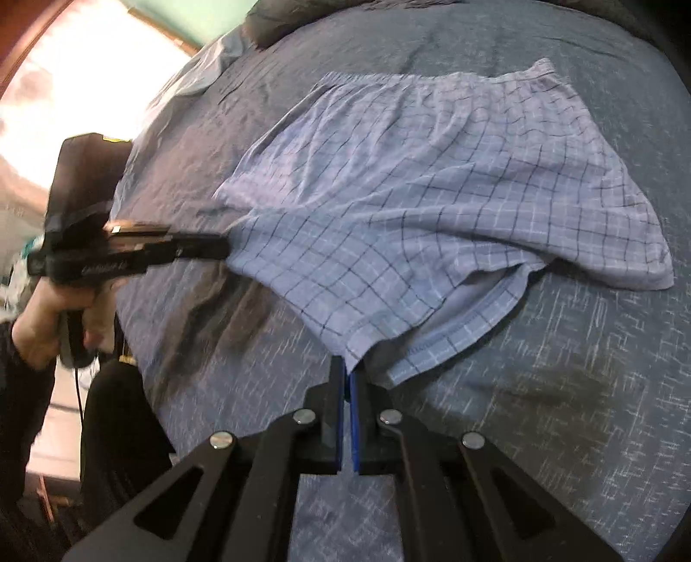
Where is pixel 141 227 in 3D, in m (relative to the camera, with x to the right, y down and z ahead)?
(-0.201, -0.070, 0.200)

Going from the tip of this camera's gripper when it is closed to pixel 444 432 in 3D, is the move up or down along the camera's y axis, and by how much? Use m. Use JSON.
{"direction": "down", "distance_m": 0.036}

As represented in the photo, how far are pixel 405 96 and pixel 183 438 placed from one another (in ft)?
1.374

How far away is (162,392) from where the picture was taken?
245 mm

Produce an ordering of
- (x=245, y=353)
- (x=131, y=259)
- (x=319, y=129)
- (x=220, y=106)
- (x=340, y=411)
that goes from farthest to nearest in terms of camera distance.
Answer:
(x=220, y=106), (x=319, y=129), (x=245, y=353), (x=131, y=259), (x=340, y=411)

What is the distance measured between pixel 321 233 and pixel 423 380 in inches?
4.57

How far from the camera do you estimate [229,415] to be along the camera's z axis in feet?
0.644

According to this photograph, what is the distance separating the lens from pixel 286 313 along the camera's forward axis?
0.659 feet

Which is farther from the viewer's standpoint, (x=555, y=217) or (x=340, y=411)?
(x=555, y=217)

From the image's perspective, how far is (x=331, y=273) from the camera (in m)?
0.165

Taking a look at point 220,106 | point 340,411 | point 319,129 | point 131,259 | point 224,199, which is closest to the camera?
point 340,411

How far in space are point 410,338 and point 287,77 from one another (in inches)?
20.28

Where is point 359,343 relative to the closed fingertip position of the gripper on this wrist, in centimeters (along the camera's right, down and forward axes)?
(0.6, -1.4, 0.4)

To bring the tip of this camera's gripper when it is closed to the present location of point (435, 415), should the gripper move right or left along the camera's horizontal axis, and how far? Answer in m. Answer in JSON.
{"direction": "right", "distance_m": 0.048}

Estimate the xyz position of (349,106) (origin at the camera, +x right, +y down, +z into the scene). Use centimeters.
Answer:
(0.5, -21.0, 23.9)

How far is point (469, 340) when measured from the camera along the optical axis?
12.8 cm

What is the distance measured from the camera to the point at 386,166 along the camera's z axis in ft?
0.613

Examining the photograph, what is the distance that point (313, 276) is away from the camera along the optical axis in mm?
167

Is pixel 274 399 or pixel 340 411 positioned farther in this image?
pixel 274 399

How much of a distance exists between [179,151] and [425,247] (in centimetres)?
69.5

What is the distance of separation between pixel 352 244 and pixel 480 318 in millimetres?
91

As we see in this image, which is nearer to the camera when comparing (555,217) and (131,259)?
(555,217)

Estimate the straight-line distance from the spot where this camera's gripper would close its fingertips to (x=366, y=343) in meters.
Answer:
0.017

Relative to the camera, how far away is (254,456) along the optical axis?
0.066 meters

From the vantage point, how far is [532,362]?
0.116 metres

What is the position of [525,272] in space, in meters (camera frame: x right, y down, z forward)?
(0.098, -0.014, 0.121)

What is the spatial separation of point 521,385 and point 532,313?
41 mm
